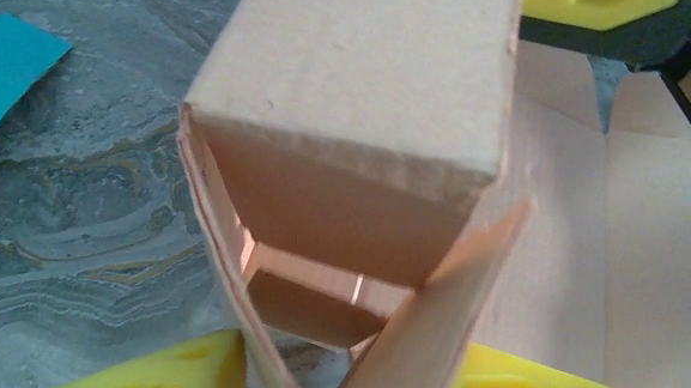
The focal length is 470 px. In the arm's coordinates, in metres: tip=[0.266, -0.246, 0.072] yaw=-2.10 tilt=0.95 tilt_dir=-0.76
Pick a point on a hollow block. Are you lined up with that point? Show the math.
Hollow block: at (368, 70)
Going straight down, the gripper lands at: (262, 375)
Gap right in the image ~ -0.010 m, ignoring height (the point only appears right of the landing spot because of the viewpoint)
Gap up in the image ~ 0.028 m
Image right, in the arm's axes = (cos(yaw), sin(yaw)) = (cos(-2.10), sin(-2.10)) = (-0.505, -0.863)
Image up, in the arm's axes = (-sin(yaw), cos(yaw)) = (0.863, -0.505)
Move = gap right * image right + gap up * image up = -0.010 * (-0.505, -0.863) + 0.028 * (0.863, -0.505) = (0.029, -0.006) m
New position = tip + move = (0.266, -0.246) + (0.029, -0.006) = (0.295, -0.252) m
Length of the move = sqrt(0.029**2 + (-0.006)**2) = 0.030 m
Lined up (within 0.02 m)? 0.030 >= 0.02, so no
